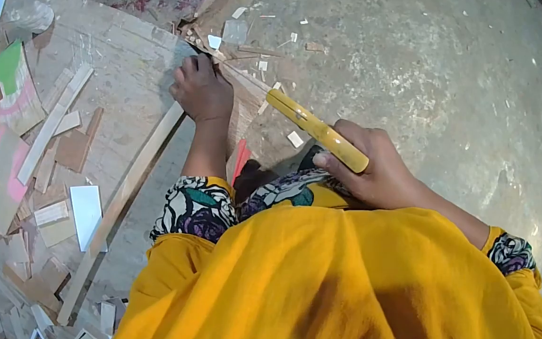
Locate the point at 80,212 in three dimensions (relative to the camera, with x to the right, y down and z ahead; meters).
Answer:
(-0.376, 0.074, 0.482)

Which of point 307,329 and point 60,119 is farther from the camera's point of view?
point 60,119

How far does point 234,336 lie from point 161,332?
0.180 ft

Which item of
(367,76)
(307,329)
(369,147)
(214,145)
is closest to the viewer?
(307,329)

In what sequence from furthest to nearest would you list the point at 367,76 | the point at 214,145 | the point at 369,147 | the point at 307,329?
1. the point at 367,76
2. the point at 214,145
3. the point at 369,147
4. the point at 307,329

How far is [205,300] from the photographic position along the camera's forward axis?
0.660ft

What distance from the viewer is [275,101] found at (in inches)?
12.99

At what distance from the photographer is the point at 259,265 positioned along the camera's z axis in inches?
8.77

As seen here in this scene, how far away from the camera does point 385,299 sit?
188 mm

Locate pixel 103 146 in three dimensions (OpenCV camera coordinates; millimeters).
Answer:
(-312, -53, 483)

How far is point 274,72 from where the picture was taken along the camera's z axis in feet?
3.94

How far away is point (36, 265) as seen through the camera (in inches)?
18.99

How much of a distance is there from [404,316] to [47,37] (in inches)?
29.06

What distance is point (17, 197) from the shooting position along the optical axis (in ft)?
1.46

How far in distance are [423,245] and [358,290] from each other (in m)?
0.07

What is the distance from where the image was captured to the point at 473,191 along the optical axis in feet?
4.55

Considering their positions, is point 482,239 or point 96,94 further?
point 96,94

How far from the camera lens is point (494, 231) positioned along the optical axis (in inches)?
11.28

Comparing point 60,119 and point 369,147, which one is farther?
point 60,119

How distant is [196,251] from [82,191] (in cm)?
33.9

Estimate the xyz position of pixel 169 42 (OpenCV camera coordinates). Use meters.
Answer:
(-0.179, -0.241, 0.477)

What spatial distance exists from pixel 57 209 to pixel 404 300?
0.60 m

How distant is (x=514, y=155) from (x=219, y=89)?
1941 millimetres
